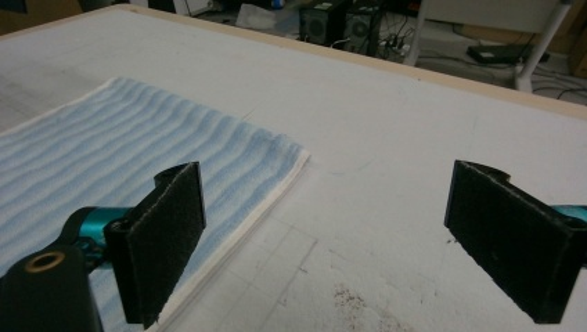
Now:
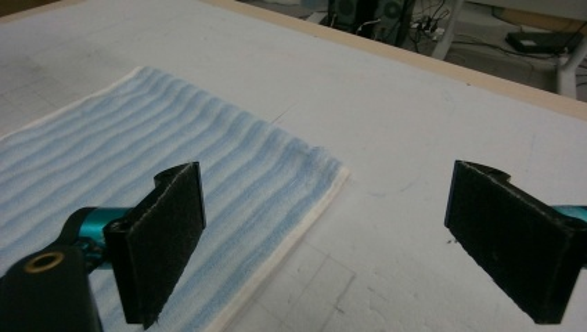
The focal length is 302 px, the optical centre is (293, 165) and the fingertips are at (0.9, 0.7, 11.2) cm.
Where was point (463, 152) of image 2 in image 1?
[416, 136]
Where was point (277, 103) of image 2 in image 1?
[245, 101]
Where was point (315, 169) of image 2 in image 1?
[279, 154]
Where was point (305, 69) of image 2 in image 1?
[271, 74]
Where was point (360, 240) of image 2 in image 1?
[321, 211]
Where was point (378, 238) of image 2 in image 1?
[338, 209]
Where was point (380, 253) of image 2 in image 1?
[339, 221]
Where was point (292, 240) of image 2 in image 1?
[258, 213]
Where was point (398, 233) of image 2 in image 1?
[356, 203]
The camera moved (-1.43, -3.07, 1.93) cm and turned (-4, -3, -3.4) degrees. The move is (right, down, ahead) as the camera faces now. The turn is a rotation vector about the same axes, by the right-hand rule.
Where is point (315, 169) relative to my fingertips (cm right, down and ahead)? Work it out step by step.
In image 1: (279, 154)
Lens distortion: small
With the camera's turn undone = (279, 154) rotated by (4, 3, 3.4) degrees = (296, 132)
Shift in y = 132 - 169 = -37 px
Pixels from centre = 132 - 165 = -33 px
Depth = (focal length * move down - pixels from centre * move ahead) / shift = (302 * (-3.07) - (-33) * 1.93) / (-37) = (-927.14 - (-63.69)) / (-37) = -863.45 / (-37) = 23.3 cm
Right of the camera = (x - centre x) * depth / focal length = (315 - 293) * 23.3 / 302 = 1.7 cm
Down from the camera = (y - centre y) * depth / focal length = (169 - 165) * 23.3 / 302 = 0.3 cm
From the fingertips = (right, down, depth) - fingertips = (1.7, 0.3, 23.3) - (0.9, 0.7, 11.2) = (0.8, -0.4, 12.1) cm
Between the fingers? no
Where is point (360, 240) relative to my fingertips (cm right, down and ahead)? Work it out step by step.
In image 1: (321, 211)
Lens distortion: small
With the camera's turn undone = (321, 211) rotated by (4, 3, 3.4) degrees = (335, 192)
Shift in y = 192 - 240 = -48 px
Pixels from centre = 192 - 165 = 27 px
Depth = (focal length * move down - pixels from centre * move ahead) / shift = (302 * (-3.07) - 27 * 1.93) / (-48) = (-927.14 - 52.11) / (-48) = -979.25 / (-48) = 20.4 cm
Right of the camera = (x - centre x) * depth / focal length = (360 - 293) * 20.4 / 302 = 4.5 cm
Down from the camera = (y - centre y) * depth / focal length = (240 - 165) * 20.4 / 302 = 5.1 cm
From the fingertips = (right, down, depth) - fingertips = (4.5, 5.1, 20.4) - (0.9, 0.7, 11.2) = (3.6, 4.4, 9.2) cm
Between the fingers? no
